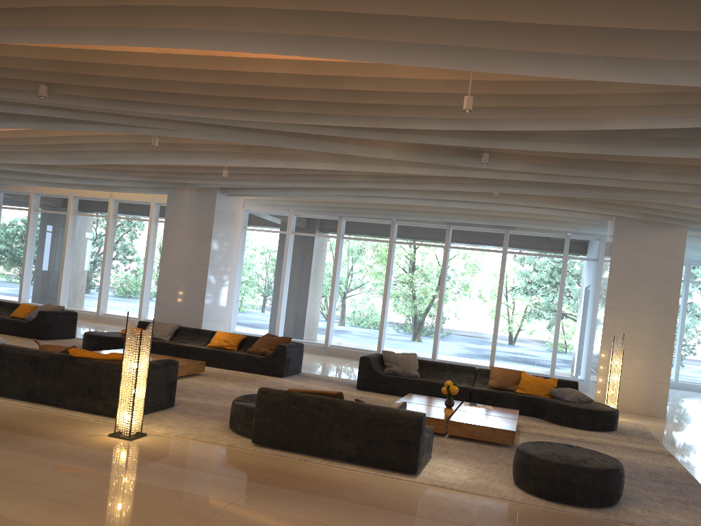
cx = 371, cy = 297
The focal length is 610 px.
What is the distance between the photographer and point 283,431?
5.84 m

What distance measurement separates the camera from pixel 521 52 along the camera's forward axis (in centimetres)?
486

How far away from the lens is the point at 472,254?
48.2ft

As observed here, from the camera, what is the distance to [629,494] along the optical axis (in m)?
5.74

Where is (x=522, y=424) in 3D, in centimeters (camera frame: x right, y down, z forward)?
(216, 182, 869)

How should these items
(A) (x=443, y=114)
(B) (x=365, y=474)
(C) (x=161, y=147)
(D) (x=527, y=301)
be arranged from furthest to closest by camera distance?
1. (D) (x=527, y=301)
2. (C) (x=161, y=147)
3. (A) (x=443, y=114)
4. (B) (x=365, y=474)

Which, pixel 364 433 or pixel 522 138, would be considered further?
pixel 522 138

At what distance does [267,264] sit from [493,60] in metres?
11.9

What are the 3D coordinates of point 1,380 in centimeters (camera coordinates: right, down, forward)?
(-414, 92, 678)

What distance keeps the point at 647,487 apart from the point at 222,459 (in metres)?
4.17

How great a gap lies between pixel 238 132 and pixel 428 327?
808cm

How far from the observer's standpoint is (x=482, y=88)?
6094 mm

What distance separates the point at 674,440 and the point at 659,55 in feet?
20.9

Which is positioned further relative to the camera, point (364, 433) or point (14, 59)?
point (14, 59)

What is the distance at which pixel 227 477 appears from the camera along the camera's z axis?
16.3 ft

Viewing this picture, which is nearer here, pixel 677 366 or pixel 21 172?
pixel 21 172

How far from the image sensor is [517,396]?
9490mm

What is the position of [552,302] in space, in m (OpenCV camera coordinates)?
(4.21, 0.10, 14.16)

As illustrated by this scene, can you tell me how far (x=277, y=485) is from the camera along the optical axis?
16.1 ft

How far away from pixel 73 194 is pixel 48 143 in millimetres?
6599

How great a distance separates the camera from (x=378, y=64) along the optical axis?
6.20 metres

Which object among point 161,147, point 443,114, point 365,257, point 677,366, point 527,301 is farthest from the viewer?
point 677,366

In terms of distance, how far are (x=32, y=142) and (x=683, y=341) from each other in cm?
1662
